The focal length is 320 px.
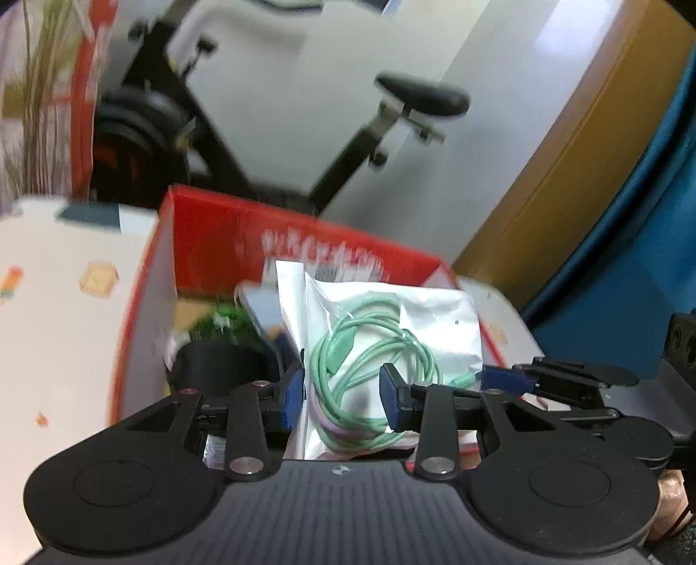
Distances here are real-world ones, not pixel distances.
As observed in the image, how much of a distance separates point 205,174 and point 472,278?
0.71m

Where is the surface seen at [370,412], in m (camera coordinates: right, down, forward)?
(0.015, 0.062, 0.161)

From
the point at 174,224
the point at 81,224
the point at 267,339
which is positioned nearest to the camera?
the point at 267,339

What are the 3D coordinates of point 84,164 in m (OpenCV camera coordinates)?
(-0.520, -0.261, 0.462)

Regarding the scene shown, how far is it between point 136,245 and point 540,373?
43.2 centimetres

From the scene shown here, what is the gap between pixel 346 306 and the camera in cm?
18.5

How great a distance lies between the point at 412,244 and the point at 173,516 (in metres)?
0.96

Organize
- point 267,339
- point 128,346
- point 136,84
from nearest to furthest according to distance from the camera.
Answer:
point 128,346 → point 267,339 → point 136,84

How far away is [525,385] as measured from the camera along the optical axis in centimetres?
18.4

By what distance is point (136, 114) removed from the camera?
21.56 inches

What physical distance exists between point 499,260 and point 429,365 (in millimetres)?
620

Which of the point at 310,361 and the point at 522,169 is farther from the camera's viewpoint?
the point at 522,169

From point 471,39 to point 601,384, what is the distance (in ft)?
3.74

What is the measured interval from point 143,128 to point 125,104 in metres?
0.08

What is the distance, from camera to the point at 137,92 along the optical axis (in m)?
0.52

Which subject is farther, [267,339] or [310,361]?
[267,339]

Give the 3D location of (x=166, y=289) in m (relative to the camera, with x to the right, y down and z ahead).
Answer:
(-0.150, -0.003, 0.250)

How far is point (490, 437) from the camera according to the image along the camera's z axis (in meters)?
0.07

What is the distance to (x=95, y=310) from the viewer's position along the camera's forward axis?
256 millimetres

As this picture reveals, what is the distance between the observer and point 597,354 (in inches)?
19.58

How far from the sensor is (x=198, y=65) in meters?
0.73

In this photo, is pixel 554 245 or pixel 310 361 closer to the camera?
pixel 310 361

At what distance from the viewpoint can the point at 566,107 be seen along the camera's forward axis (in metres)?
0.49
